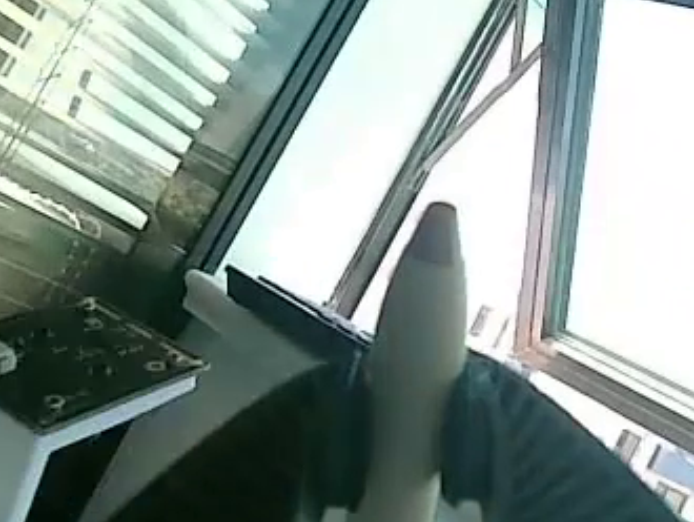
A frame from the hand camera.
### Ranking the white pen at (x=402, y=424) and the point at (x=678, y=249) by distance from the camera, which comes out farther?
point at (x=678, y=249)

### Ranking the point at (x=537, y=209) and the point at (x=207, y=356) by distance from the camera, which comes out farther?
point at (x=537, y=209)

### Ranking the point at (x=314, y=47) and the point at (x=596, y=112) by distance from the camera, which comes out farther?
point at (x=596, y=112)

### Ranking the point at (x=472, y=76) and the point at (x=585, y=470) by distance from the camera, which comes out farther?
point at (x=472, y=76)

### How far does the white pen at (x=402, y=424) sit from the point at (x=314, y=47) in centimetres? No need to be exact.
62

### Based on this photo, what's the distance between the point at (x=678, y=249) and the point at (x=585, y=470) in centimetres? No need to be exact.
81

